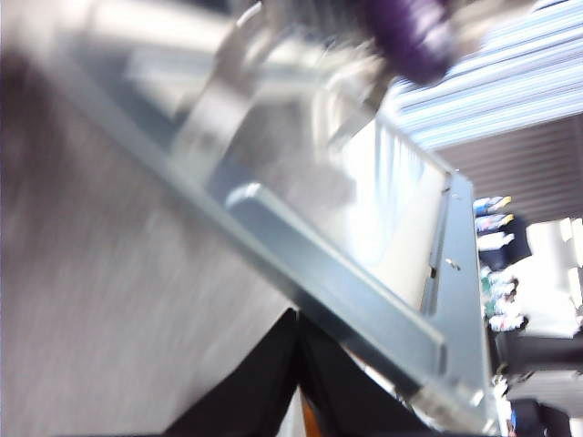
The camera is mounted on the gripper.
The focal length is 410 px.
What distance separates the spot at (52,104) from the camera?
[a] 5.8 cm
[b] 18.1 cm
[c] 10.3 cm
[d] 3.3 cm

[b] 18.1 cm

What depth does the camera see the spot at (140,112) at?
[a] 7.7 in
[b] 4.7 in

[b] 4.7 in

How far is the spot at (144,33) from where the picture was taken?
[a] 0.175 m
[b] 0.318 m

[a] 0.175 m

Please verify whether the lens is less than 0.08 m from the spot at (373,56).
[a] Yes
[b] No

[b] No

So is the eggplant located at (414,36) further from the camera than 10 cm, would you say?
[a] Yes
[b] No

[a] Yes

